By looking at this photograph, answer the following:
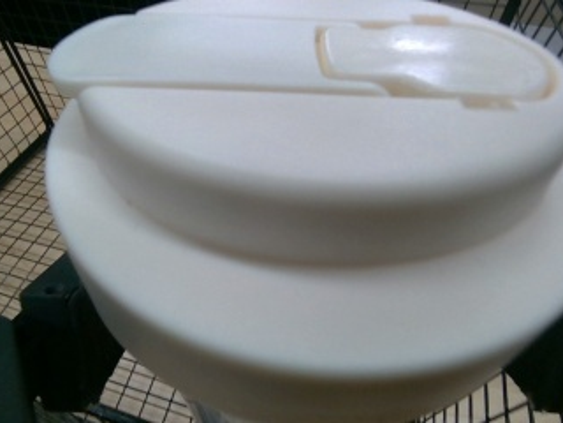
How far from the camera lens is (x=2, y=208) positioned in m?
0.279

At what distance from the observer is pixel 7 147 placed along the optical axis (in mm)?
325

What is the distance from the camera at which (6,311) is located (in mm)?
225

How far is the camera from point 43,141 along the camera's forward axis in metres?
0.326

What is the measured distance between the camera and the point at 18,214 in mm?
275

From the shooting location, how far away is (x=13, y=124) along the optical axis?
346 mm

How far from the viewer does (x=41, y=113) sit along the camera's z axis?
1.065 ft

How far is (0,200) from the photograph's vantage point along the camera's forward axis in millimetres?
285

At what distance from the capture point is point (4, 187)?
0.962 ft
